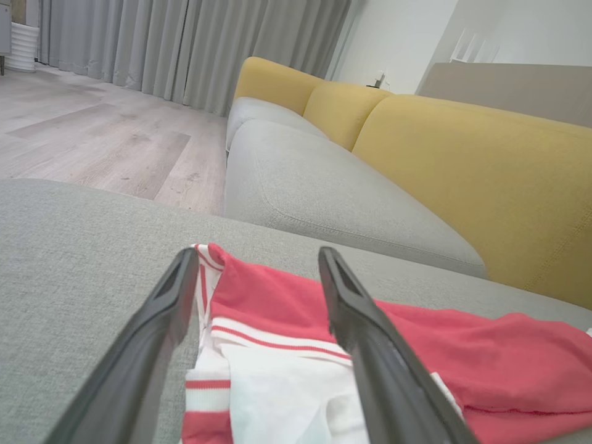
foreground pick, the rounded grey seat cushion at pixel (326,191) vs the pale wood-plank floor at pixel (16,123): rounded grey seat cushion
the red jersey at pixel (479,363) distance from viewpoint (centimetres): 23.5
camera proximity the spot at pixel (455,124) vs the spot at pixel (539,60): spot at pixel (455,124)
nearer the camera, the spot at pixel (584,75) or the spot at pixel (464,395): spot at pixel (464,395)
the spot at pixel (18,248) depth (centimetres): 19.9
